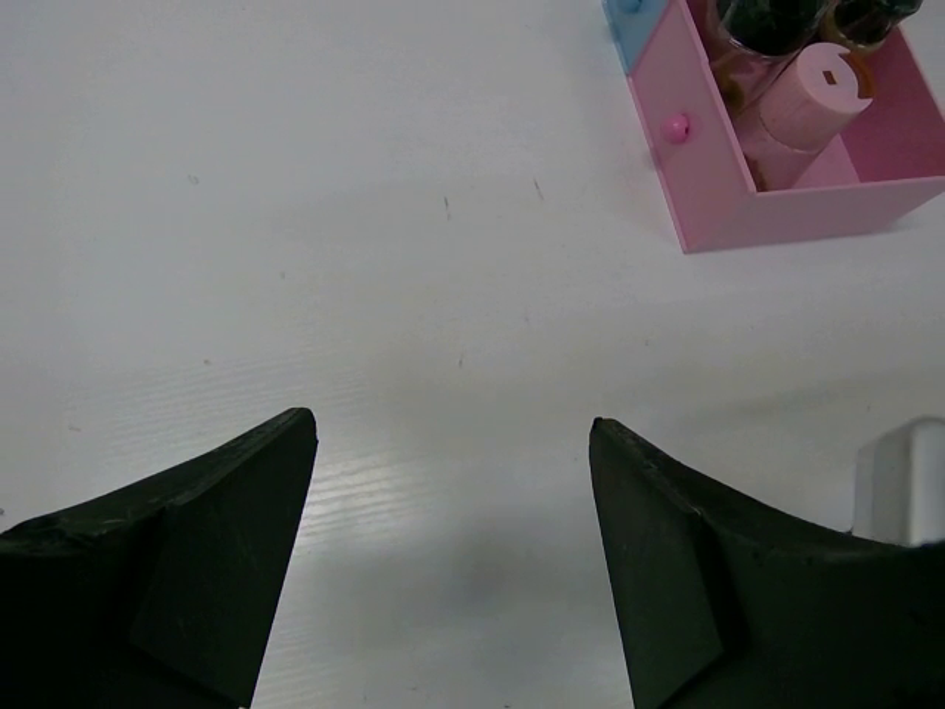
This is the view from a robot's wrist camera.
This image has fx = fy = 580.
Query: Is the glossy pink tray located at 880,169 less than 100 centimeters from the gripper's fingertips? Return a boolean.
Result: True
